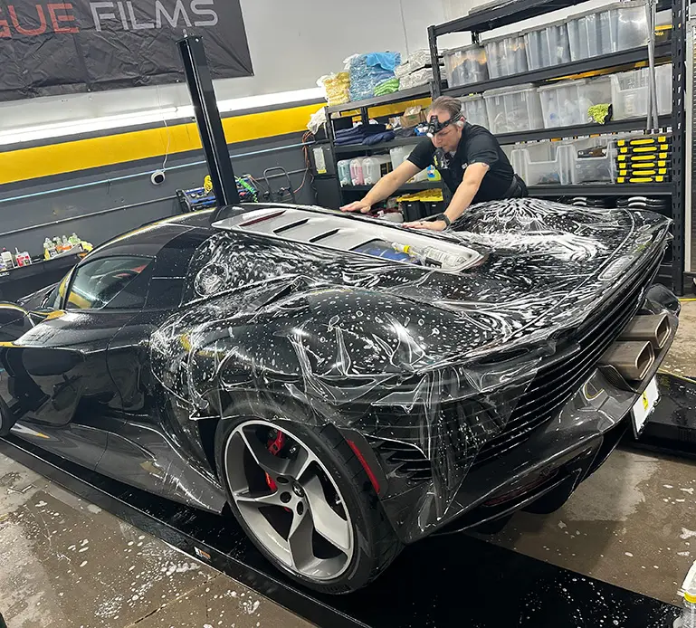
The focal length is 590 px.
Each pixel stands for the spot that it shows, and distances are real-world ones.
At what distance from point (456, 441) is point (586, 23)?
365 cm

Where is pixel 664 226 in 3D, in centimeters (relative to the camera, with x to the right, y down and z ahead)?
(116, -32, 213)

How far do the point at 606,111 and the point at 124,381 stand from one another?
353 cm

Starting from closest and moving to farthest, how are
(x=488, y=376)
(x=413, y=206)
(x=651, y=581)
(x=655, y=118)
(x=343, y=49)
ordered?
(x=488, y=376) → (x=651, y=581) → (x=655, y=118) → (x=413, y=206) → (x=343, y=49)

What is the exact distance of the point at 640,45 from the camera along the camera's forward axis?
3682mm

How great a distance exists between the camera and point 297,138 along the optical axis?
25.0ft

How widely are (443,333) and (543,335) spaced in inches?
9.2

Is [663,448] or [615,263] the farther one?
[663,448]

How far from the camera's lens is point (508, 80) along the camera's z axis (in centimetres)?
448

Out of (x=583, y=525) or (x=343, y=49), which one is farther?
(x=343, y=49)

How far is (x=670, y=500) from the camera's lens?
6.55ft

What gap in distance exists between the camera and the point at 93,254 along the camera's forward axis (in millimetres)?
2590

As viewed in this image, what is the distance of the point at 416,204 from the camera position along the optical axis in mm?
6176

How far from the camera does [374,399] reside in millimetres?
1347

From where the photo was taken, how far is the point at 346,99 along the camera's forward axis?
21.2 feet

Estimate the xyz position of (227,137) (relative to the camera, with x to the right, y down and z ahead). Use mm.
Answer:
(-1425, -2094, 6930)

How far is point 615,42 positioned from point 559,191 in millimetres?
1040

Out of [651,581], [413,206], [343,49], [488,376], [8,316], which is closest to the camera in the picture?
[488,376]

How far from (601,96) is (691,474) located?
289 centimetres

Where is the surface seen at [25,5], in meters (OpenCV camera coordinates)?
(-3.08, -2.94, 5.59)

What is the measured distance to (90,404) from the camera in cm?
238

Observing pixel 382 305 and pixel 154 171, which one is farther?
pixel 154 171

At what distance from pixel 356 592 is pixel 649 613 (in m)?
0.79
